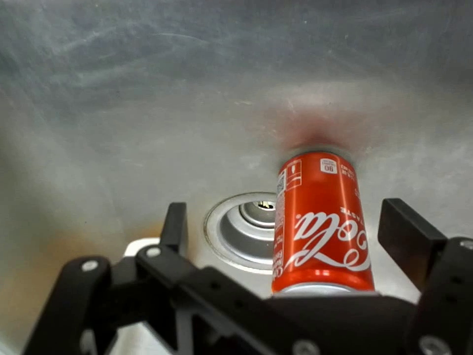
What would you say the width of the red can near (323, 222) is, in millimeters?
I'd estimate 54 mm.
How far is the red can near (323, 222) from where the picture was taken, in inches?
Roughly 8.2 in.
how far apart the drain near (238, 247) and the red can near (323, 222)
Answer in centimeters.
About 17.2 cm apart.
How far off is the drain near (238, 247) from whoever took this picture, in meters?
The depth is 0.370 m.
